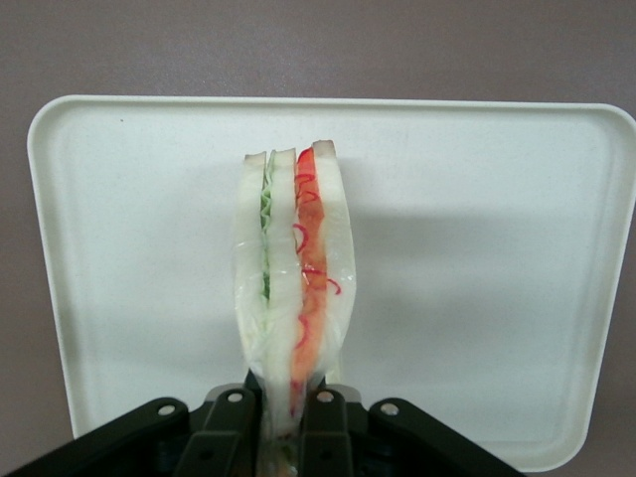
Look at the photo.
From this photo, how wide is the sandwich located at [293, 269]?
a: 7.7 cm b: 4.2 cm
b
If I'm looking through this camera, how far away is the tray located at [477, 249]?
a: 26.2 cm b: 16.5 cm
a
